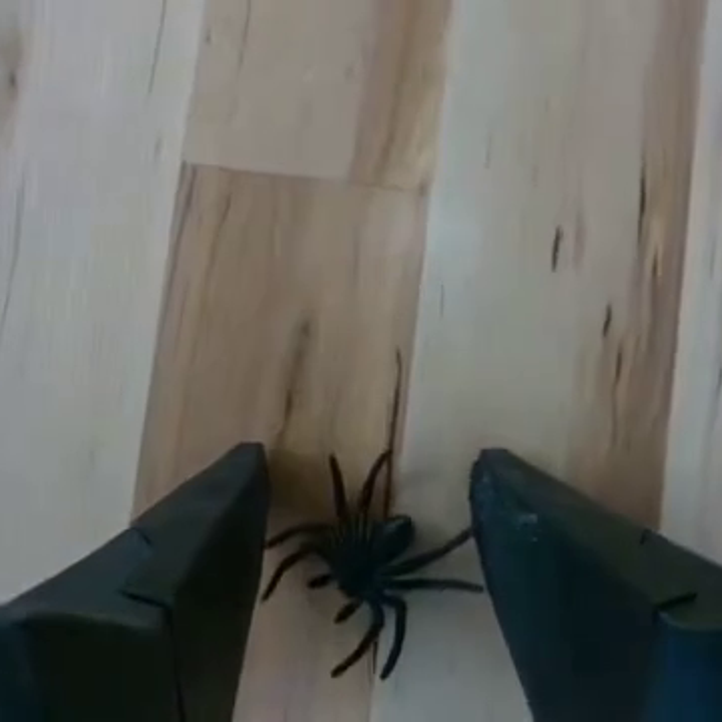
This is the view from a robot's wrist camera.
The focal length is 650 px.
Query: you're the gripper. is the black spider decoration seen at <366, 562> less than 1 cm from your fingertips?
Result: no
